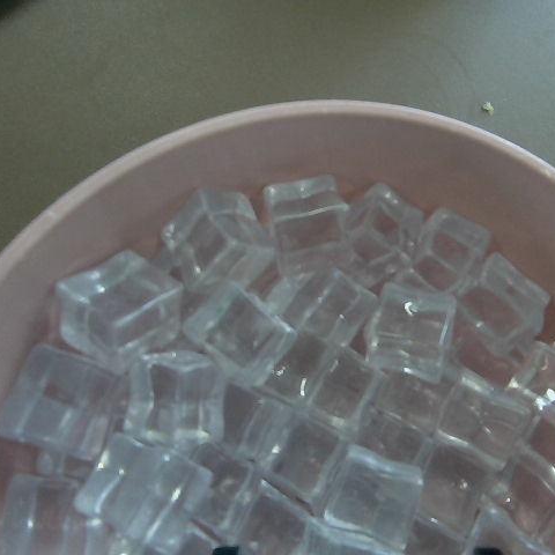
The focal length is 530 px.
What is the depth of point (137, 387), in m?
0.144
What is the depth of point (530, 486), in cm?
17.0
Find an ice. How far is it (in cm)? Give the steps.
Pixel: (121, 303)
Edge pixels: (64, 339), (180, 284)
Span in the image = sqrt((180 - 64)**2 + (339 - 284)**2) = 128 px
True span ~ 3.2 cm
Depth = focal length * true span / span in the image = 530 * 3.2 / 128 = 13.2 cm
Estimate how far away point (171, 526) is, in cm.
14.1
